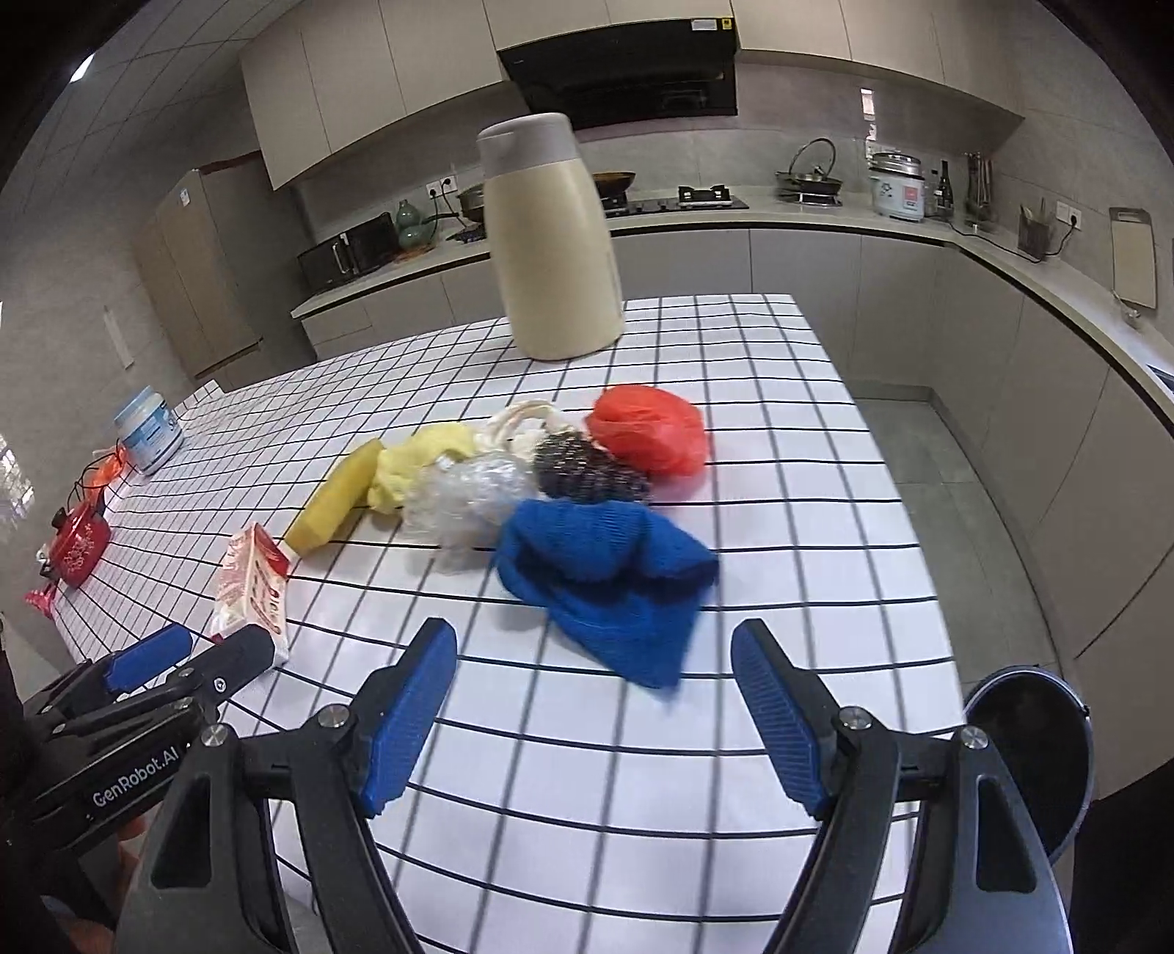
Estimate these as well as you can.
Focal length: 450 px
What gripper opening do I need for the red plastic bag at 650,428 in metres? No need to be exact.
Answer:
0.07 meters
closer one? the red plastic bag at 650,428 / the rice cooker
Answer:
the red plastic bag
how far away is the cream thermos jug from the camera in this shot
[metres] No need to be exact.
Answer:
0.38 meters
